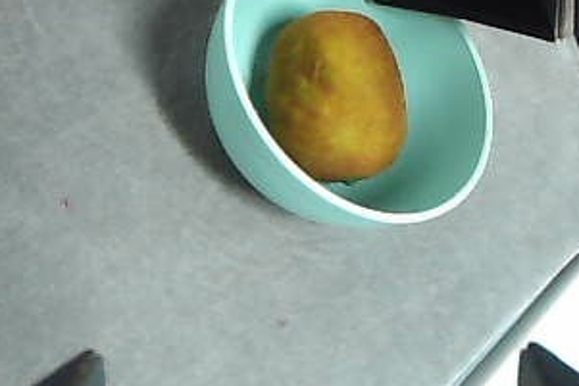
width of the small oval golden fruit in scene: 5.5 cm
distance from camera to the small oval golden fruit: 32.6 cm
